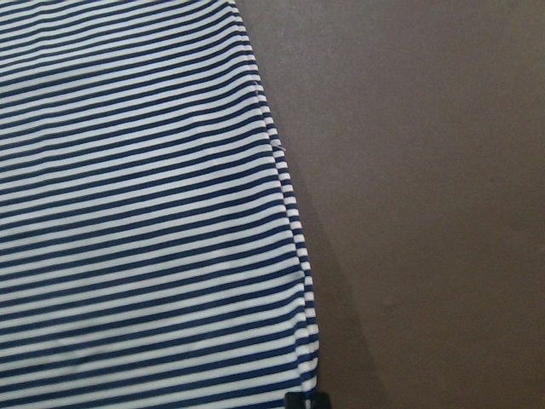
Weighing the spot at pixel x=474, y=394 against the spot at pixel x=430, y=48 for camera distance, the nearer is the spot at pixel x=474, y=394.
Between the spot at pixel x=67, y=174 and the spot at pixel x=191, y=385, the one closer to the camera is the spot at pixel x=191, y=385.
The depth at the spot at pixel x=386, y=213 is 18.4 cm.
The actual distance between the spot at pixel x=386, y=213 and the spot at pixel x=424, y=194 is close to 2.0 cm.
From the viewpoint of this photo, the spot at pixel x=299, y=271 is 17.4 cm away.
Measured in 3D, the distance from the spot at pixel x=299, y=271 to the spot at pixel x=430, y=48 is 13.5 cm.
The estimated depth of the spot at pixel x=424, y=194 from the camera is 18.5 cm.
